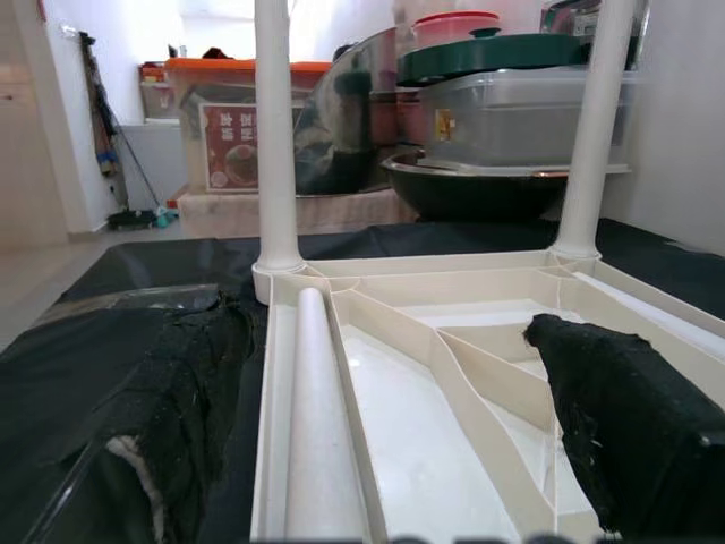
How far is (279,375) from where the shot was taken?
275mm

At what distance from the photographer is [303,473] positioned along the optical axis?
0.183m

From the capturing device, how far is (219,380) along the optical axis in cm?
8.5

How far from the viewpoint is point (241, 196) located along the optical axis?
91.9 cm

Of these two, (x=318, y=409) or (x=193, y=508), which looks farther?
(x=318, y=409)

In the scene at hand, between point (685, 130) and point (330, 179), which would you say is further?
point (330, 179)

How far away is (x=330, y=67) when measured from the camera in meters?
0.888

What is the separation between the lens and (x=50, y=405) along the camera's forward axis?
274 millimetres

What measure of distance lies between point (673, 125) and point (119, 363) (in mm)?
698

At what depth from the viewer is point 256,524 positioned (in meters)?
0.172

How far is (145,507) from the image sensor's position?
62mm

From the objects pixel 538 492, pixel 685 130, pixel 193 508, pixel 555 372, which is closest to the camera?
pixel 193 508

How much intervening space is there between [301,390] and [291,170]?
21.6 cm

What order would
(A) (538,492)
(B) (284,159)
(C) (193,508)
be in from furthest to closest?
1. (B) (284,159)
2. (A) (538,492)
3. (C) (193,508)

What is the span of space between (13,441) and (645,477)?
0.974ft

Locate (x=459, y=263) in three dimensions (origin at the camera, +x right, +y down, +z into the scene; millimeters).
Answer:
(86, -7, 444)

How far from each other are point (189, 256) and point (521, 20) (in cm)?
78.1

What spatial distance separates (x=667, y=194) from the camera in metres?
0.634

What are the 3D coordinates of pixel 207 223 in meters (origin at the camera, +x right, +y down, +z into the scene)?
(-0.317, -0.092, 0.911)

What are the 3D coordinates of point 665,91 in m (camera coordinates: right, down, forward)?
(0.398, -0.241, 0.624)

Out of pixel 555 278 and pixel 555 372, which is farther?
pixel 555 278

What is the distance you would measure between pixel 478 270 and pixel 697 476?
1.283 ft

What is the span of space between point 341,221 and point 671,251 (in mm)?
583
